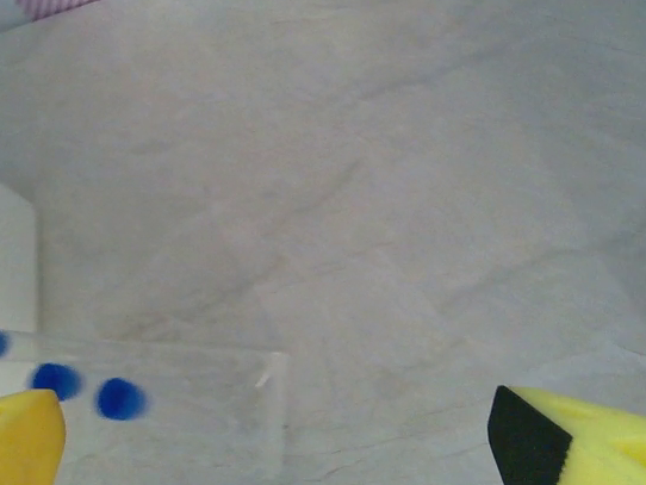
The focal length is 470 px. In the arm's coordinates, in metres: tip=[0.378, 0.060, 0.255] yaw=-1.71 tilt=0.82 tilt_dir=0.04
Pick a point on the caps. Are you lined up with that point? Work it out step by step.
Caps: pixel (54, 379)
Going straight down, the gripper lands at: (339, 405)
Offset right in the image ≈ -0.105 m
Offset up in the image ≈ 0.010 m
Image right, in the arm's axes = (cos(yaw), sin(yaw)) = (cos(-1.71), sin(-1.71)) = (-0.139, -0.990)
Image up, in the arm's axes = (-sin(yaw), cos(yaw)) = (0.990, -0.139)
Move = offset right · image right + offset up · image up = -0.105 · (-0.139, -0.990) + 0.010 · (0.990, -0.139) = (0.024, 0.103) m
New position = tip + move = (0.378, 0.060) + (0.024, 0.103) = (0.402, 0.163) m
Length of the move = √(0.024² + 0.103²) = 0.106 m
Lined up (within 0.02 m)? 0.106 ≥ 0.02, so no
